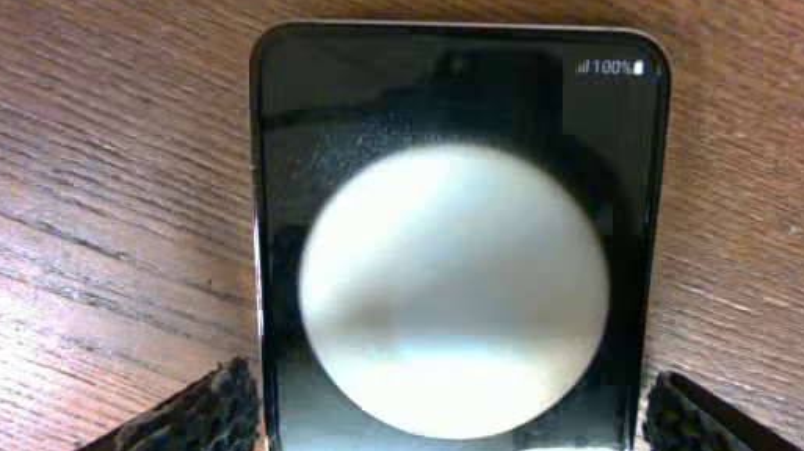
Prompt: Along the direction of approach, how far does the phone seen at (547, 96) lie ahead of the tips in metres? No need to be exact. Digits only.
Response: 0.02

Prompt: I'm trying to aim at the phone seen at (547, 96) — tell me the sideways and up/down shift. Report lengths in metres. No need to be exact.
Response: right by 0.02 and up by 0.05

